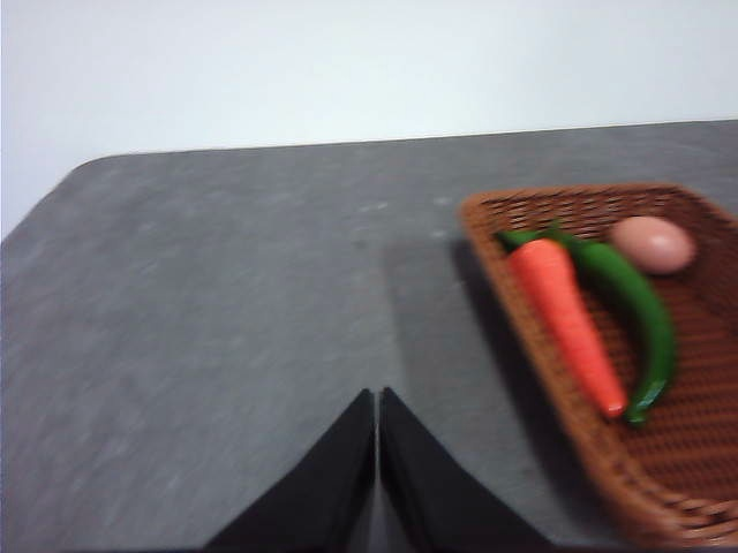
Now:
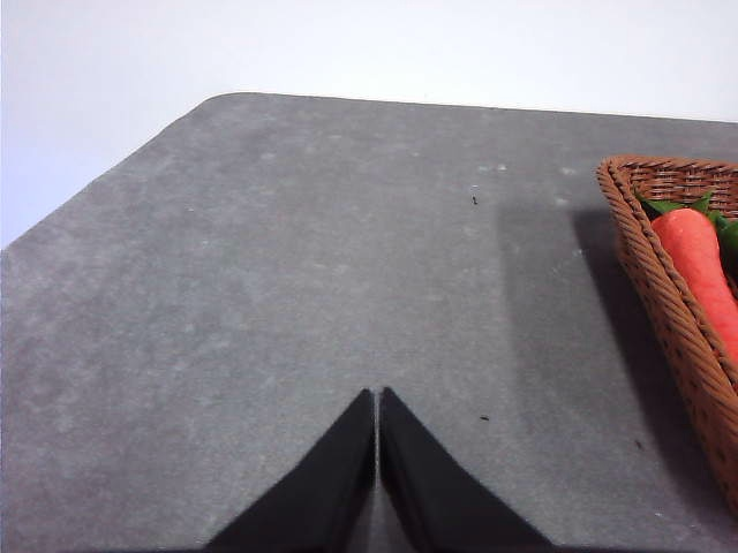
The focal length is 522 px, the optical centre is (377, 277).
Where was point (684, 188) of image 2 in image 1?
[537, 214]
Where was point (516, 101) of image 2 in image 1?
[387, 134]
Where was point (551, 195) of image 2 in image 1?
[429, 228]
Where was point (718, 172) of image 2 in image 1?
[562, 196]
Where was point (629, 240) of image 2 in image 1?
[492, 280]
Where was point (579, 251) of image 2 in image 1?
[459, 283]
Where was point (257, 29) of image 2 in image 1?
[116, 91]
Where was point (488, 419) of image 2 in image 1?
hidden
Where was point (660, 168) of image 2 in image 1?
[513, 200]
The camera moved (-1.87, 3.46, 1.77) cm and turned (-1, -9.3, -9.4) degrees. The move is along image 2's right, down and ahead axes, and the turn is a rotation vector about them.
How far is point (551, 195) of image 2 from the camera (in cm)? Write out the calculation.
Same point in image 1: (429, 228)
Lens distortion: small
With the camera's turn undone = (429, 228) rotated by (1, 9.3, 9.4) degrees = (525, 234)
Disparity in y = 234 - 195 = 39 px
Pixels from centre = 234 - 277 = -43 px
Depth = (focal length * move down - pixels from centre * move ahead) / disparity = (522 * 3.46 - (-43) * 1.77) / 39 = (1806.12 - (-76.11)) / 39 = 1882.23 / 39 = 48.3 cm
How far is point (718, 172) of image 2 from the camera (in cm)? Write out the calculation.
Same point in image 1: (562, 196)
Lens distortion: small
With the camera's turn undone = (562, 196) rotated by (1, 9.3, 9.4) degrees = (677, 221)
Disparity in y = 221 - 172 = 49 px
Pixels from centre = 221 - 277 = -56 px
Depth = (focal length * move down - pixels from centre * move ahead) / disparity = (522 * 3.46 - (-56) * 1.77) / 49 = (1806.12 - (-99.12)) / 49 = 1905.24 / 49 = 38.9 cm
